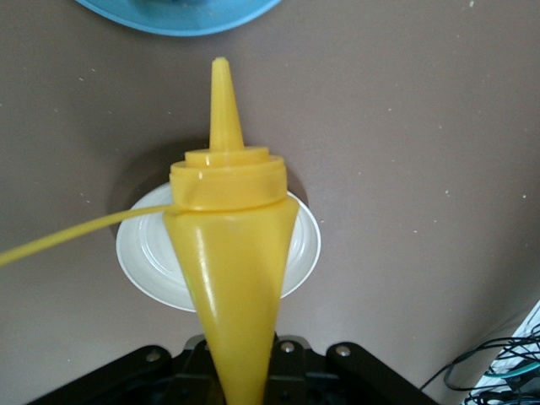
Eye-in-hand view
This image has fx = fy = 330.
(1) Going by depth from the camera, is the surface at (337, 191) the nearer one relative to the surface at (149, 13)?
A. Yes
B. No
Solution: B.
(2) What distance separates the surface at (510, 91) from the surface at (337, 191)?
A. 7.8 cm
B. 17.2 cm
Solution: B.
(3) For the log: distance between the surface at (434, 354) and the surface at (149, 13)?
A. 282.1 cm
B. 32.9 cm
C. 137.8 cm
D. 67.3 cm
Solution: D.
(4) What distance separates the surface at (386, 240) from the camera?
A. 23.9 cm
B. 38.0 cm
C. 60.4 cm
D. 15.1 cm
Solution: B.
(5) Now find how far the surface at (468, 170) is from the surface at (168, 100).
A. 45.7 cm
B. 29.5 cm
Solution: B.
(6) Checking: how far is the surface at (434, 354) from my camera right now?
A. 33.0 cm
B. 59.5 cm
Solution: B.
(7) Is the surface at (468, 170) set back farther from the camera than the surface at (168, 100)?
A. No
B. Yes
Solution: B.
